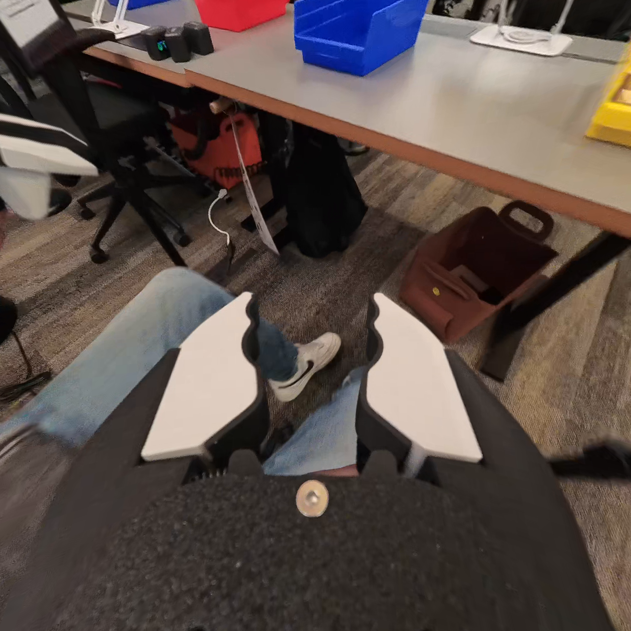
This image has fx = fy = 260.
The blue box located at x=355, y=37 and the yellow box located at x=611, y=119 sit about 71cm from each other.
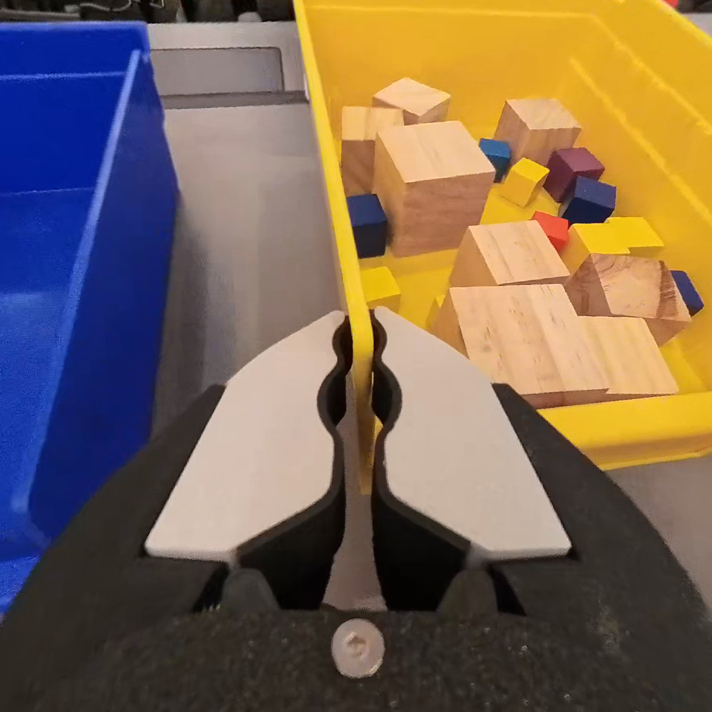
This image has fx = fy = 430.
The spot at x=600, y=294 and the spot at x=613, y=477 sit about 9cm from each other.
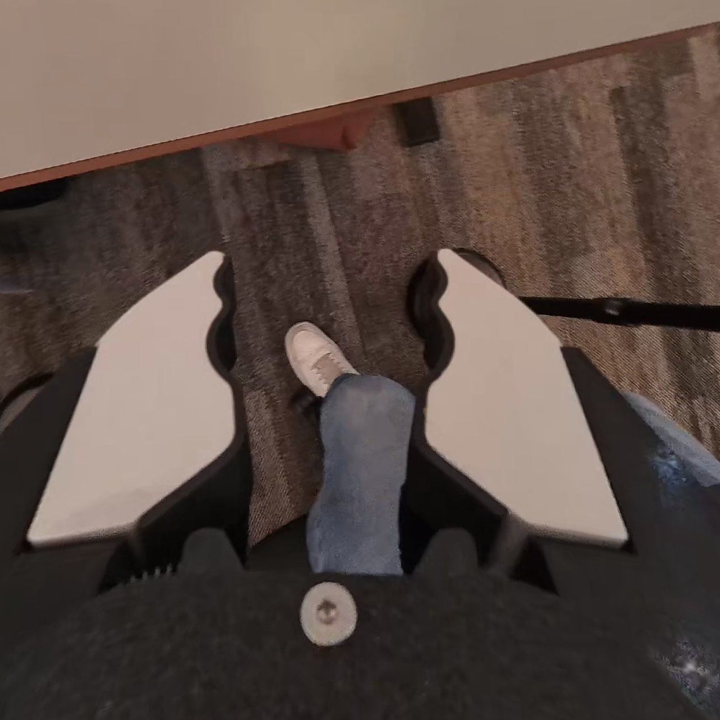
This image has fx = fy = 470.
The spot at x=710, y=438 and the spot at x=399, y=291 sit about 91cm from each other.
